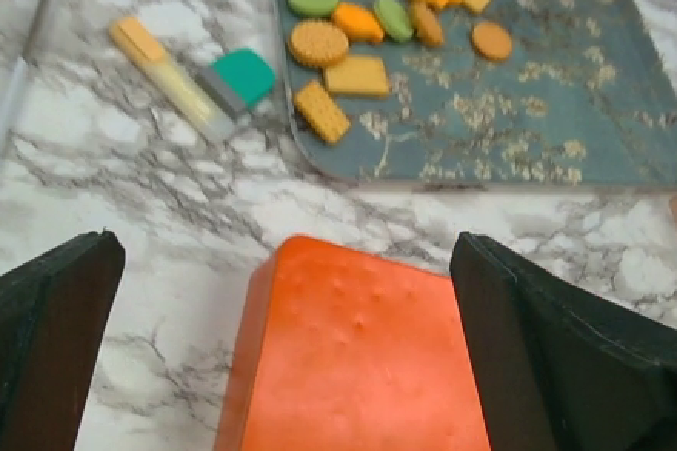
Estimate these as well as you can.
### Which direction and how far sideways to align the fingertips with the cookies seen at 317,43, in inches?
0.5 in right

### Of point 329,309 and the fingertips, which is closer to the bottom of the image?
Point 329,309

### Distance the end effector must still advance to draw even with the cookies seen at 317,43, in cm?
31.1 cm

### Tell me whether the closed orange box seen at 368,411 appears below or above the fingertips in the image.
Below

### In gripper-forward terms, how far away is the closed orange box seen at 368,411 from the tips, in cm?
2.9 cm

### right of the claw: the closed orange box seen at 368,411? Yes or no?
Yes

